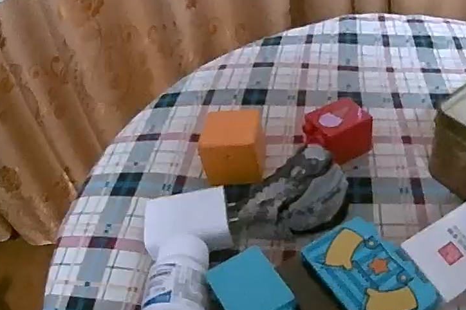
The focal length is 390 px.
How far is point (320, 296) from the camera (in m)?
0.19
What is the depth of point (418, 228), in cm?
23.7
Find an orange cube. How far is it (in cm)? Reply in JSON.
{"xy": [231, 146], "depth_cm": 25.3}
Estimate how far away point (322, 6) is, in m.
0.49
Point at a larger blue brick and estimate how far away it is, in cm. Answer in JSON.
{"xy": [371, 287], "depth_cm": 18.1}
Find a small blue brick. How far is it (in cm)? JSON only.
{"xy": [252, 298], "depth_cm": 18.5}
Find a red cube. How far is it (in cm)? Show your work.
Location: (339, 127)
Edge pixels: (326, 104), (352, 160)
Apparent span = √((352 − 326)² + (160 − 104)²) = 62 px
Physical span ≈ 4.5 cm
Depth = focal length × physical span / apparent span = 390 × 4.5 / 62 = 28.3 cm
